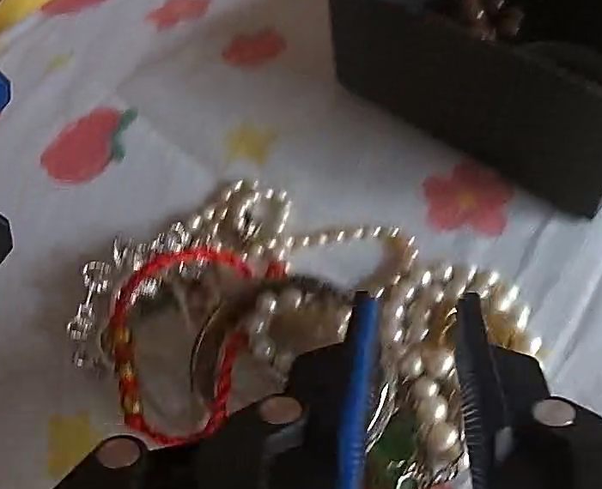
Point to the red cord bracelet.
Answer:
[179,340]

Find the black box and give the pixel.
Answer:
(505, 46)

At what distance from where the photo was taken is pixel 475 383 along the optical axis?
88mm

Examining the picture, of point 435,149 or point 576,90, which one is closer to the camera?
point 576,90

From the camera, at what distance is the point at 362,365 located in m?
0.10

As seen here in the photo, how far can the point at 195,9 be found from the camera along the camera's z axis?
0.30 m

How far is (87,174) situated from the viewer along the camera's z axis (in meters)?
0.23

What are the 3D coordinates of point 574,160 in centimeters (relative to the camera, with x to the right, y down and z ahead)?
(8.8, -2.6, 15.3)

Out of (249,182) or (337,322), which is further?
(249,182)

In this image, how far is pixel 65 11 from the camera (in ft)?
1.09

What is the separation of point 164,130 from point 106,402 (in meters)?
0.12

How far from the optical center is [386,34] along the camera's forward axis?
18.3 cm

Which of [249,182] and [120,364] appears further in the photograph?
[249,182]

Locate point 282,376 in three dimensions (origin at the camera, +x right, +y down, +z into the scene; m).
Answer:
(-0.006, 0.039, 0.156)

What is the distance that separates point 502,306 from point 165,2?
0.923 ft

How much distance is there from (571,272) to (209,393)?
0.12m

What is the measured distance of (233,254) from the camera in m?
0.18

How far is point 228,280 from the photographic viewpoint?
16.5 centimetres

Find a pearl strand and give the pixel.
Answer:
(432, 374)
